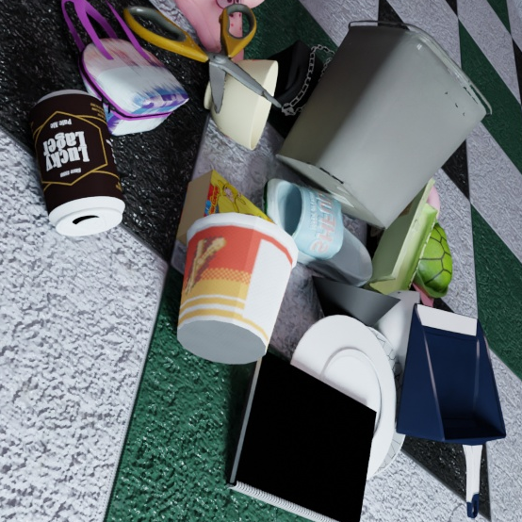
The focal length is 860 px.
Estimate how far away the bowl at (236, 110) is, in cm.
111.4
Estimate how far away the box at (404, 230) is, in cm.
131.0
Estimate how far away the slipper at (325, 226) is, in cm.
118.0
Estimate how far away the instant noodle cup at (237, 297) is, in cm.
92.3
